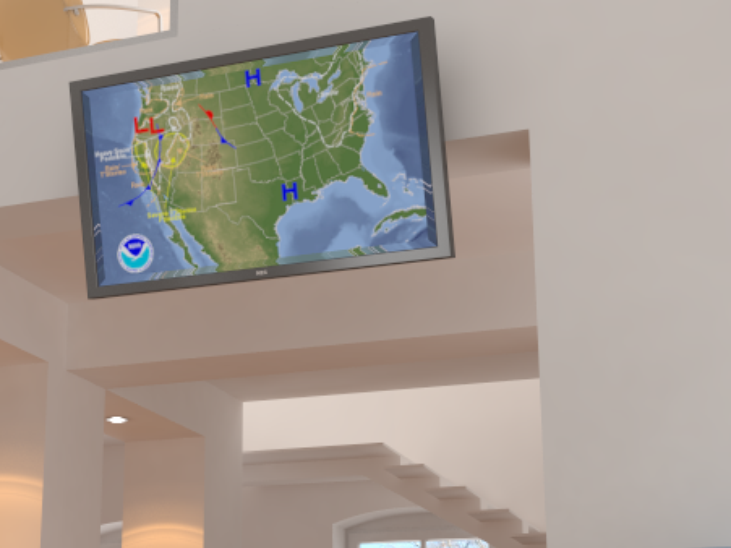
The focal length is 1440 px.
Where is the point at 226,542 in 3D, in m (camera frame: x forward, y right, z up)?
(10.16, -0.99, -1.92)

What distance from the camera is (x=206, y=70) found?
5.21 m

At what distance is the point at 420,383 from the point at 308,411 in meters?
1.89

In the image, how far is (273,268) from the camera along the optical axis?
5102 mm

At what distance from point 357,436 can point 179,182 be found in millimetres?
6713

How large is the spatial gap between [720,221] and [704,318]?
32cm

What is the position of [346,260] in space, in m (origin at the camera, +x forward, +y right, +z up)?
(5.03, -0.07, 0.05)

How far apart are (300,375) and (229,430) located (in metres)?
0.84

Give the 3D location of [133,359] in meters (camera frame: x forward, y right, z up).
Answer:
(8.04, -1.31, -0.48)

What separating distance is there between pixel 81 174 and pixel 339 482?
669 cm

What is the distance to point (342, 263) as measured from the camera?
16.5ft

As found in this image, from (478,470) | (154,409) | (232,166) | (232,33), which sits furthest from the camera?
(478,470)

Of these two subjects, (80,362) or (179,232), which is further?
(80,362)

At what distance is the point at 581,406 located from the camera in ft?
15.5

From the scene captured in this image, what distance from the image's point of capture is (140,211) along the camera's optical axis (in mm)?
5270

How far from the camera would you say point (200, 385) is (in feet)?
32.9

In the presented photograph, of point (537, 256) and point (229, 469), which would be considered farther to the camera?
point (229, 469)

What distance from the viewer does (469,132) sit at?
5.11 metres

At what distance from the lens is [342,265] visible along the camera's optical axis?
503cm

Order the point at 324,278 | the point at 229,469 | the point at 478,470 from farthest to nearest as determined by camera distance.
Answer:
the point at 478,470 > the point at 229,469 > the point at 324,278

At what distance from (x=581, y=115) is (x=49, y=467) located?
4100 millimetres

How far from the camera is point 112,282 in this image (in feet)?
17.4

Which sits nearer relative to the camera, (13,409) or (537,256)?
(537,256)
